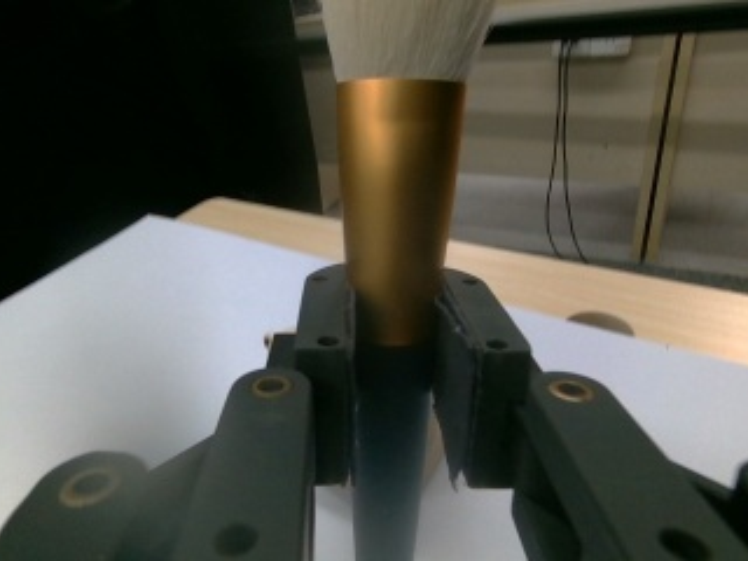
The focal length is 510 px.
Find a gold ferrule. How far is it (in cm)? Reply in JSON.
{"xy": [398, 113], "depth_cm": 7.1}
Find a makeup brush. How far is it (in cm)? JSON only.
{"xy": [403, 40], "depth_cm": 6.9}
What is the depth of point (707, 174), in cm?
128.0
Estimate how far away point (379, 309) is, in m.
0.082
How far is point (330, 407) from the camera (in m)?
0.071
